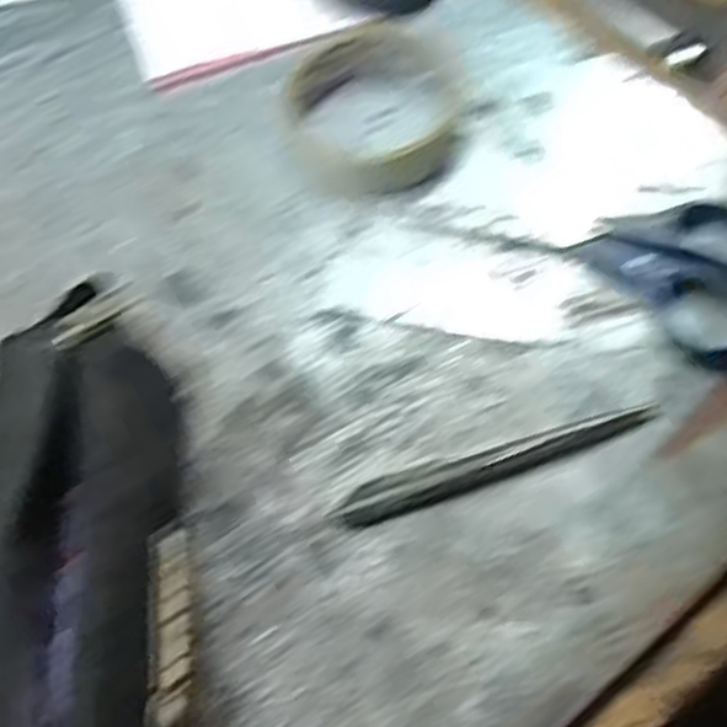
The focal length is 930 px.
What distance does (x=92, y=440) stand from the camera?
1.066 feet

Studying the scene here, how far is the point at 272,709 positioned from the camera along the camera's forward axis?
0.336 meters

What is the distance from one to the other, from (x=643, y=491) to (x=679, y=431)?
30 mm

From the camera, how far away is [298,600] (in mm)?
355

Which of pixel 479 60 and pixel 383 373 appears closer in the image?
pixel 383 373

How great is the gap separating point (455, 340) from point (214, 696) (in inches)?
6.76

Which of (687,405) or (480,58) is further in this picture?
(480,58)

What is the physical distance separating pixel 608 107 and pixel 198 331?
221mm

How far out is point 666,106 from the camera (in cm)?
43.4

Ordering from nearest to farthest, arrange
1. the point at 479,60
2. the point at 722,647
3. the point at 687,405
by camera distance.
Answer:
the point at 722,647, the point at 687,405, the point at 479,60

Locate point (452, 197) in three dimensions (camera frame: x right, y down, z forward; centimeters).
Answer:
(4.1, -7.7, 43.4)

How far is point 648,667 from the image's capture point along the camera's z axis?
33.1 centimetres

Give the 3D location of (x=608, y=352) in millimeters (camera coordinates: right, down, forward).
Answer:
(102, -5, 383)

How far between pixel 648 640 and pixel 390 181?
9.32 inches

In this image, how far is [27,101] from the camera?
19.33 inches

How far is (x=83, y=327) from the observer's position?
0.345 m

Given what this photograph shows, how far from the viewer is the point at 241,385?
404 mm

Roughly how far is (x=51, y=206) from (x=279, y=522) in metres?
0.201

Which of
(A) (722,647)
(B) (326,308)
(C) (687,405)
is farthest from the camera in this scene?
(B) (326,308)

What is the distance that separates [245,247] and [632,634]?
0.785 ft

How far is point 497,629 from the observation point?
33.8cm

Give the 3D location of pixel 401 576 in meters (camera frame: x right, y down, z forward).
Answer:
(0.015, 0.081, 0.354)

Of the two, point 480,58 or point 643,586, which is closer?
point 643,586
